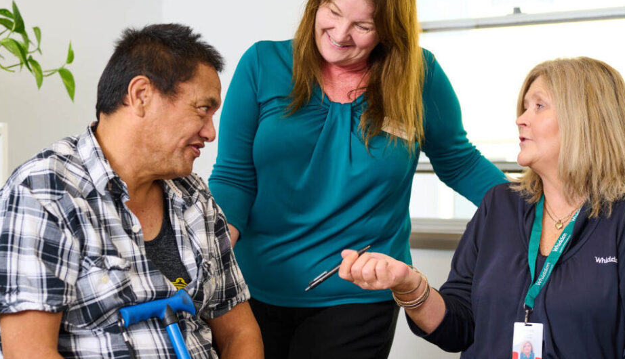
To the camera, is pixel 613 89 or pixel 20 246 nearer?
pixel 20 246

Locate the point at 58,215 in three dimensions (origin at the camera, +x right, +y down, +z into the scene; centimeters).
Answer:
(-43, 6, 136)

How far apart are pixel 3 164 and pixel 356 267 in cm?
137

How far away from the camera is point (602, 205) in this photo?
5.46ft

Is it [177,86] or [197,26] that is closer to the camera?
[177,86]

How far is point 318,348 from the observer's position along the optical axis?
187 centimetres

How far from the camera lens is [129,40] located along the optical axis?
4.97 feet

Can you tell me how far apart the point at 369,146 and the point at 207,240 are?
48 centimetres

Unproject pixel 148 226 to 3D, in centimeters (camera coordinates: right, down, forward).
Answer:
(-32, 9, 156)

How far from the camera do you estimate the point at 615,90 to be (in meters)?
1.73

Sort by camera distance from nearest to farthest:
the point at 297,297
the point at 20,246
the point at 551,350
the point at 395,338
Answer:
the point at 20,246
the point at 551,350
the point at 297,297
the point at 395,338

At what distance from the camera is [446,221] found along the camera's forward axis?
333 cm

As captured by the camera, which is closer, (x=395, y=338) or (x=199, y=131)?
(x=199, y=131)

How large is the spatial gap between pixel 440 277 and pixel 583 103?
1624 millimetres

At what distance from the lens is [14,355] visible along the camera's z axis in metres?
1.31

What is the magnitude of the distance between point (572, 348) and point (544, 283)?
14cm

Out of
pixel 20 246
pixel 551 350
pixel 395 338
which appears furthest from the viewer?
pixel 395 338

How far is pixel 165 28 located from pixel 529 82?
861 millimetres

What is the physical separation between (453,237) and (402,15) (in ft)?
4.90

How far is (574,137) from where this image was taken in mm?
1696

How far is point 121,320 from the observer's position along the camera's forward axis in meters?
1.40

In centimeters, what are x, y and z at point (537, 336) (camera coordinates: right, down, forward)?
(45, 32, 156)

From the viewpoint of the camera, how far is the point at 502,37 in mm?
3253
